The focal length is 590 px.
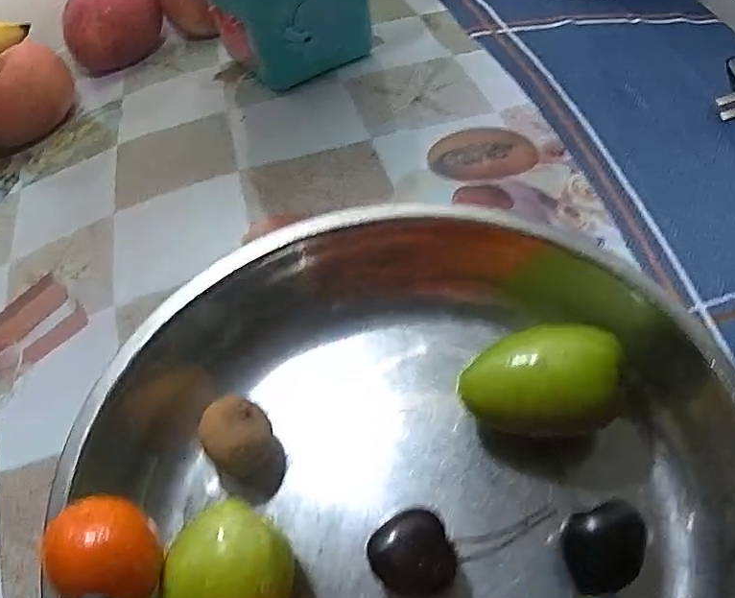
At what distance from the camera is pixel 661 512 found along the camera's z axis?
0.562ft

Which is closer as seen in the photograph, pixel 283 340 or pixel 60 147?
pixel 283 340

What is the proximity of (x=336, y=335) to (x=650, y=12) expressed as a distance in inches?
13.98

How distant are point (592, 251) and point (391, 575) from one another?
0.128 meters

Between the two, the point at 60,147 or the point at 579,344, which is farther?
the point at 60,147

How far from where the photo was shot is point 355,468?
0.195m

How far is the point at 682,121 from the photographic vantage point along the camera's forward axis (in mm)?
290

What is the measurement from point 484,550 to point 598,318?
0.297ft

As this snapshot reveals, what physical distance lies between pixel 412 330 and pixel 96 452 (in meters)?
0.123

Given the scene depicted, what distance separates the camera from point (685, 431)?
0.576ft

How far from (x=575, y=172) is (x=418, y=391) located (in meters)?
0.136

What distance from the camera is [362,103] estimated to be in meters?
0.312

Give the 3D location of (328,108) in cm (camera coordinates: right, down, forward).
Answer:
(-2.0, -10.6, 31.2)

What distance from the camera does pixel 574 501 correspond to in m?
0.180

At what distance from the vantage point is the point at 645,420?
0.616 feet

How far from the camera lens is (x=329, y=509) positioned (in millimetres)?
188

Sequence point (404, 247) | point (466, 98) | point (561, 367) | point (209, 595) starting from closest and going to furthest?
1. point (209, 595)
2. point (561, 367)
3. point (404, 247)
4. point (466, 98)

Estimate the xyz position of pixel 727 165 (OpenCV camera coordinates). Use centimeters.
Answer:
(19.0, -8.2, 26.9)

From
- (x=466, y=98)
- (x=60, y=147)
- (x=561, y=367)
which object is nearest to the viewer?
(x=561, y=367)

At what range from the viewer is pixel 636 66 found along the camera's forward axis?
0.322 metres

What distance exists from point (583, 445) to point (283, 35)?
252 mm

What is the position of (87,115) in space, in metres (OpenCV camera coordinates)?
(-0.182, -0.133, 0.353)

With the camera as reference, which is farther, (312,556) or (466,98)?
(466,98)
